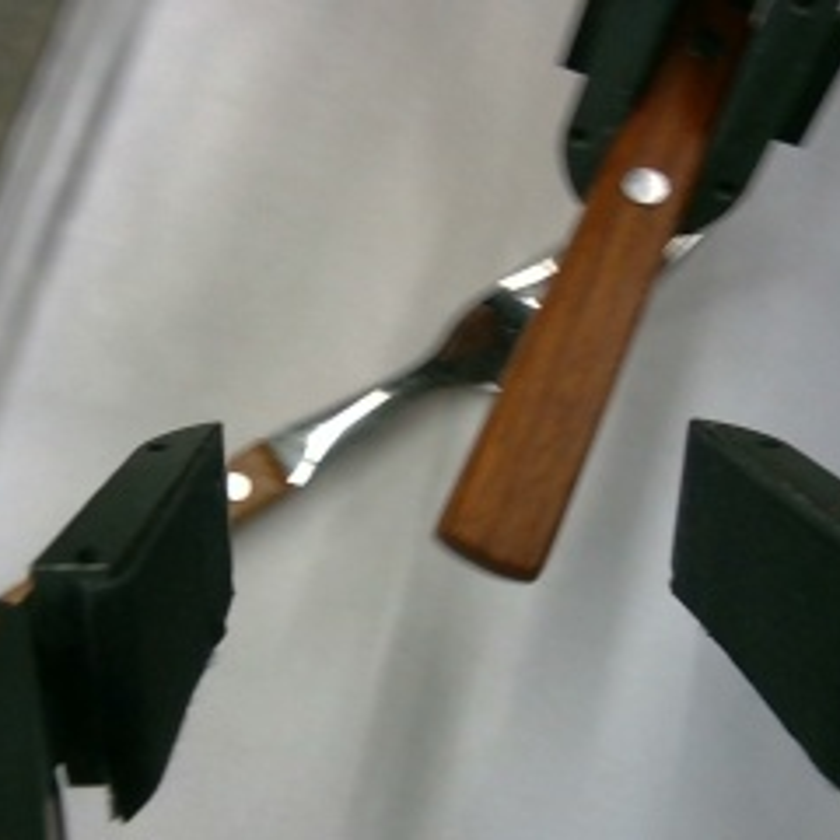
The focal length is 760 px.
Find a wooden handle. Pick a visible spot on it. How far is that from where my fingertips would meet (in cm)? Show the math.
Where the fingertips would meet: at (459, 471), depth ≈ 11.4 cm
Wooden handle: at (505, 505), depth ≈ 10.6 cm
Ahead = object depth - fingertip depth = 10.6 - 11.4 = -0.8 cm
Right of the fingertips ≈ 0.6 cm
Down from the fingertips ≈ 0.4 cm
Total distance = sqrt(ahead^2 + right^2 + down^2) = sqrt((-0.8)^2 + 0.6^2 + 0.4^2) = 1.1 cm
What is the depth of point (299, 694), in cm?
16.0
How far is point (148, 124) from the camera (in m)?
0.202
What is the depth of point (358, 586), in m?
0.164
